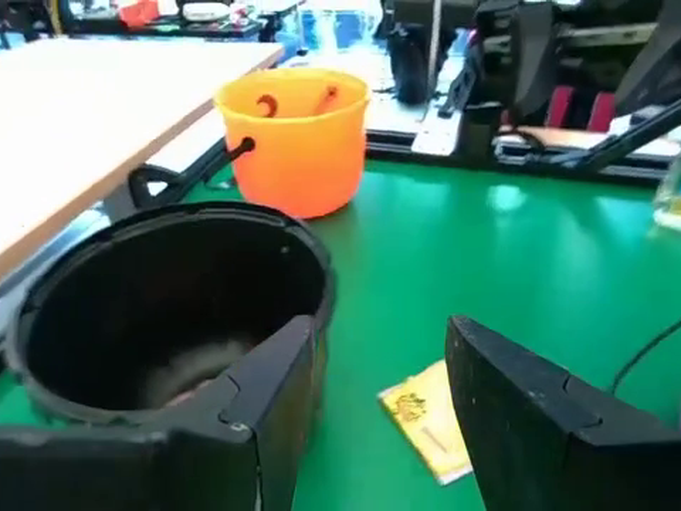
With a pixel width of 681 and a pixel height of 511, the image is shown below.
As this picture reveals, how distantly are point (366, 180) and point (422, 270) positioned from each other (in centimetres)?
19.0

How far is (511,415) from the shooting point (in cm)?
7.2

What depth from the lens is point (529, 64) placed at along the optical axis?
300 mm

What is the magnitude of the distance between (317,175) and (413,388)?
0.246m

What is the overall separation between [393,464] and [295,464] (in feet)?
0.810

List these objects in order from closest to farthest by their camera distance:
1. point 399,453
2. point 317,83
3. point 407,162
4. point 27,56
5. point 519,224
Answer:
point 399,453, point 519,224, point 317,83, point 407,162, point 27,56

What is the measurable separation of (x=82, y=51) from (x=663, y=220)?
49.45 inches

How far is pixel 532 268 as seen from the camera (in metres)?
0.468

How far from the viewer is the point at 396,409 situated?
13.36 inches

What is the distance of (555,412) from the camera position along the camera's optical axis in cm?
6.2

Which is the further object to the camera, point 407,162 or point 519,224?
point 407,162

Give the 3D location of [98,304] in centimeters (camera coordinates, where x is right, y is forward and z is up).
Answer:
(-16.1, 29.8, -3.3)

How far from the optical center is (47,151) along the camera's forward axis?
0.657 metres

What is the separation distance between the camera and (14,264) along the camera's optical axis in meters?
0.478

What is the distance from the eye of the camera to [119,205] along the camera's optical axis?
1.915ft

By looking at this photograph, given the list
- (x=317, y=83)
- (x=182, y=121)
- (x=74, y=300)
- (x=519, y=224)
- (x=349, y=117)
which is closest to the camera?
(x=74, y=300)

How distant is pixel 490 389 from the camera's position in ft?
0.258

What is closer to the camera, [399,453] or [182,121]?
[399,453]

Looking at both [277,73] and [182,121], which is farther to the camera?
[182,121]

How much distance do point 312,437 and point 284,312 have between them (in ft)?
0.300

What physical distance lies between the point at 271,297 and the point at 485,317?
19.7cm

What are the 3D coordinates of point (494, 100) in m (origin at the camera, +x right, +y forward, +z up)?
(0.192, 0.581, 0.194)

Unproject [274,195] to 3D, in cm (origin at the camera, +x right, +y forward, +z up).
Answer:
(-7.3, 50.5, 6.6)
